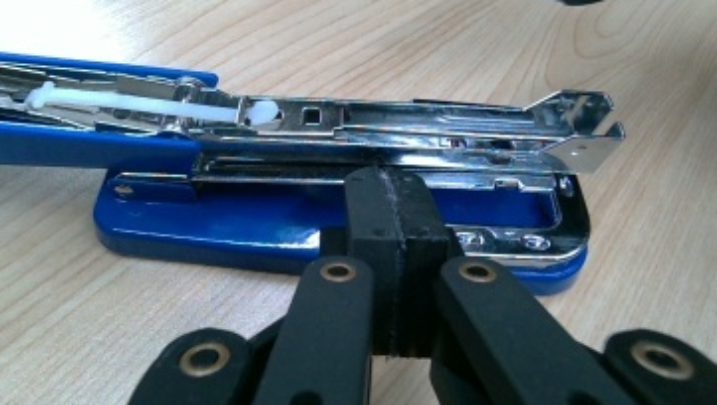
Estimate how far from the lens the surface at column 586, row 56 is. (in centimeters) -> 18.8
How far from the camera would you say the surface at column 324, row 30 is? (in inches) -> 6.9
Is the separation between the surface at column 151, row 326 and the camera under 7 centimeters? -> nope
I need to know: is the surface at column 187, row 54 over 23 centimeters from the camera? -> nope
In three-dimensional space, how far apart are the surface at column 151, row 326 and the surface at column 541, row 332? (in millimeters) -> 89
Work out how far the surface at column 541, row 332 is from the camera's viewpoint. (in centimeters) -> 5.5
